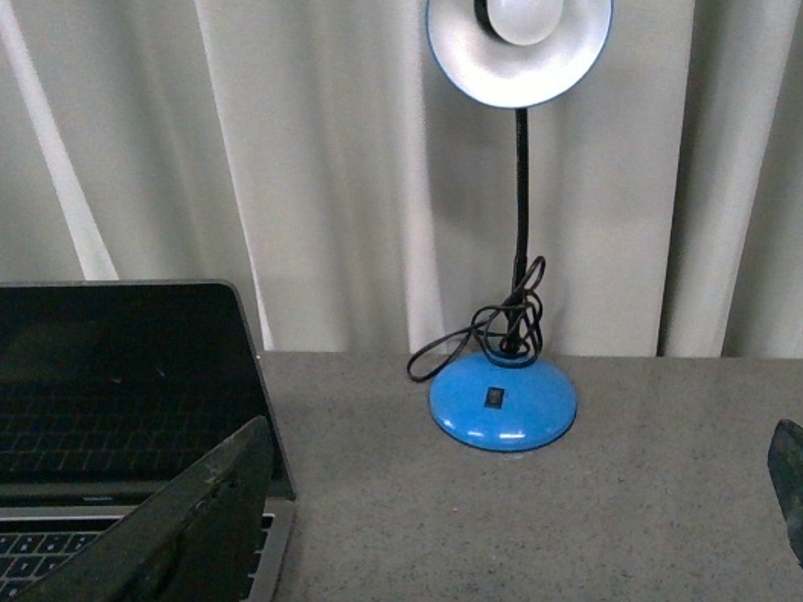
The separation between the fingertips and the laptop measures 44.3 centimeters.
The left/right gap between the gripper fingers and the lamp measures 2.9 centimeters to the right.
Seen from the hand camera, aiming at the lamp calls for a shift up.
